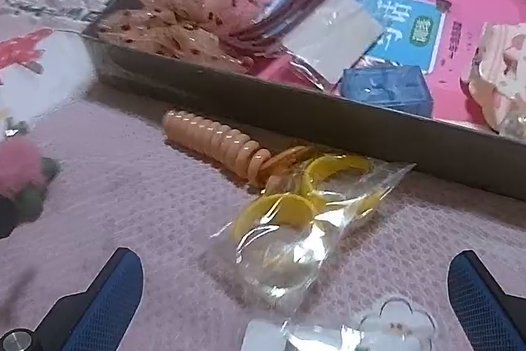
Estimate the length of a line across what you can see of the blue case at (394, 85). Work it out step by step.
True size ~ 4.5 cm
Endpoints: (342, 74), (430, 94)
Apparent size = sqrt((430 - 342)**2 + (94 - 74)**2) = 90 px
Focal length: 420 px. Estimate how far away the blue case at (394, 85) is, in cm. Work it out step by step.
Distance from the camera = focal length * true size / apparent size = 420 * 4.5 / 90 = 21.0 cm
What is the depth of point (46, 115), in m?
0.23
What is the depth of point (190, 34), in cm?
24.0
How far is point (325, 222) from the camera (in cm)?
16.3
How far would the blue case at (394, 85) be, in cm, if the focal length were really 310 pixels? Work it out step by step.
Distance from the camera = focal length * true size / apparent size = 310 * 4.5 / 90 = 15.5 cm
